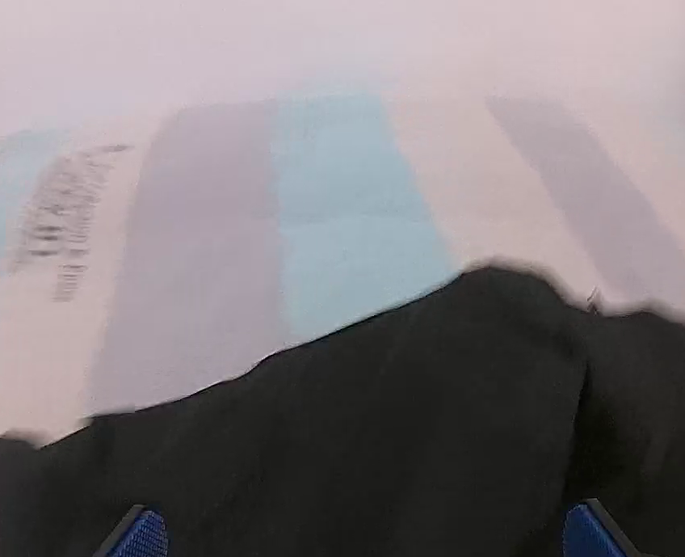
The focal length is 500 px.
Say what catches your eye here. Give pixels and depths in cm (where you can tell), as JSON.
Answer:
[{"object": "black garment", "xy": [417, 491]}, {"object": "striped sheet", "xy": [336, 200], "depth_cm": 46.4}]

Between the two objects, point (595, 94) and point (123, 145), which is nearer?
point (123, 145)

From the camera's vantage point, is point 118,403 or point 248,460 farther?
point 118,403

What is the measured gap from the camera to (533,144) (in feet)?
1.874

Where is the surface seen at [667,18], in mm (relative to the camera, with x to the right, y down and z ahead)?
(543, -491, 643)

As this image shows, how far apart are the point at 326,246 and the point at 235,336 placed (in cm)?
11.8

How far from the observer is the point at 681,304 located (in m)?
0.368

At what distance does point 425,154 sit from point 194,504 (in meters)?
0.441

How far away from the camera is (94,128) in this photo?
1.955 feet

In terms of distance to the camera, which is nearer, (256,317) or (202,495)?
(202,495)

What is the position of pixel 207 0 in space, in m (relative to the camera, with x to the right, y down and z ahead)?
(-0.184, -0.391, 0.591)

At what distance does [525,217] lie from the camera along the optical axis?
0.452m

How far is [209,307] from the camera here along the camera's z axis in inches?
14.03

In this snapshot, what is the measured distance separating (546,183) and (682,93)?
1.765 ft

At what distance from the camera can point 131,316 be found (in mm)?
349

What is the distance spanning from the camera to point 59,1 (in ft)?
1.763

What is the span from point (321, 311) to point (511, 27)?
1.917 feet

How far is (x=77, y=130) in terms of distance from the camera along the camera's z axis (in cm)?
59.5
